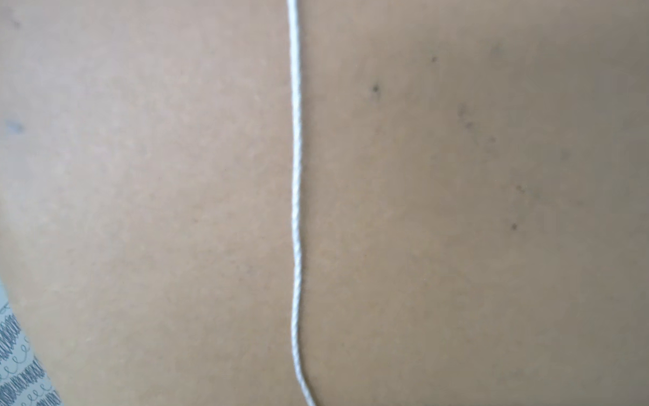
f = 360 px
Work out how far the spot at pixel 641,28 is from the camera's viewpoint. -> ~2.8 inches
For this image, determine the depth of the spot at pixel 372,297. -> ~3.2 inches
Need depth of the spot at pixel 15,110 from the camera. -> ~2.8 inches
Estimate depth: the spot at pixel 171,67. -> ~2.8 inches
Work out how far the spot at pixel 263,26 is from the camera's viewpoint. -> ~2.8 inches
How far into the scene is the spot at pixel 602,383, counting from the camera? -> ~3.3 inches
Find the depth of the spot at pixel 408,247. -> ~3.1 inches
